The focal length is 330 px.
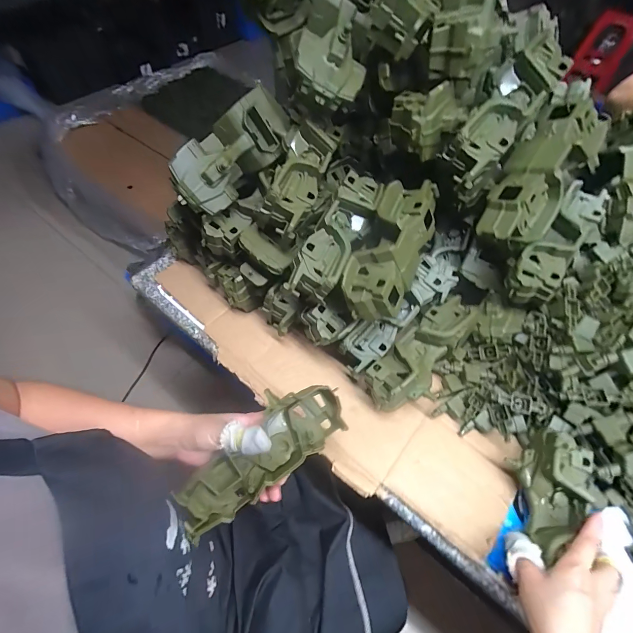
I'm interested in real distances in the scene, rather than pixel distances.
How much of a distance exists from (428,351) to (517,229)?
183 millimetres

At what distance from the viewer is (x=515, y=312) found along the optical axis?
1.475 feet

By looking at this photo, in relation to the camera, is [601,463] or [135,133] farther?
[135,133]

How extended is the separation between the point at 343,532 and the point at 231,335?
0.344 metres

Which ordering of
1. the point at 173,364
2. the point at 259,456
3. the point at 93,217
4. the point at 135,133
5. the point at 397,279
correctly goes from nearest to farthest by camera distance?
the point at 259,456 < the point at 397,279 < the point at 173,364 < the point at 93,217 < the point at 135,133

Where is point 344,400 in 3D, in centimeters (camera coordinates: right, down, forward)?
(3.7, 11.3, 43.7)

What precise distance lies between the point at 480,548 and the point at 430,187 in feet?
1.386

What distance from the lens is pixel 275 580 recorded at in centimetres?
43.4

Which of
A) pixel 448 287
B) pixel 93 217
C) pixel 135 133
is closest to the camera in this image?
pixel 448 287

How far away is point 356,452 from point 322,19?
52.4 centimetres

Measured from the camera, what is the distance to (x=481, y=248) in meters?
0.466

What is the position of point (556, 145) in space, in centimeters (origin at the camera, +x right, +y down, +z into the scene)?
(27.8, -19.7, 37.7)

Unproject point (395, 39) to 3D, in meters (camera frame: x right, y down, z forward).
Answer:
(0.080, -0.281, 0.331)

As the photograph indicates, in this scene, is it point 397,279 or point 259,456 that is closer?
point 259,456

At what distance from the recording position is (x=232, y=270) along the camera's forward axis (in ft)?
1.548

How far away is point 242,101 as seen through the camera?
15.90 inches

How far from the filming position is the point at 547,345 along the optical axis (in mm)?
417

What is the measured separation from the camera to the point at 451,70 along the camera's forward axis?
32.6 centimetres

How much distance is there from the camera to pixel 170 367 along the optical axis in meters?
1.281

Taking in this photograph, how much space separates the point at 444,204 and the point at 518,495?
395 mm

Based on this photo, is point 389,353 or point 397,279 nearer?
point 397,279

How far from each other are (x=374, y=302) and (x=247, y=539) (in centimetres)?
38.2

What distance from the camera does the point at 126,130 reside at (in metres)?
1.869
